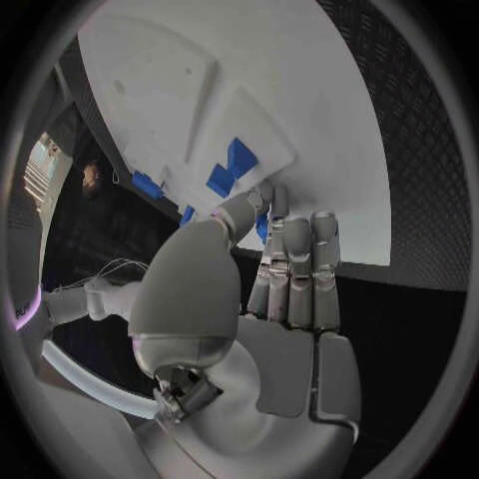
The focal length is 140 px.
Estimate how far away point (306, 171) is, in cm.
9.1
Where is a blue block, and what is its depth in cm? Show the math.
Location: (241, 160)
Endpoints: (228, 147), (248, 170)
Size in the image = √((248 - 228)² + (170 - 147)²) = 30 px
Real size ≈ 1.9 cm
Depth = focal length × real size / size in the image = 140 × 1.9 / 30 = 8.9 cm
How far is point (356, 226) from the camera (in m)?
0.104
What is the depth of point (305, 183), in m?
0.100
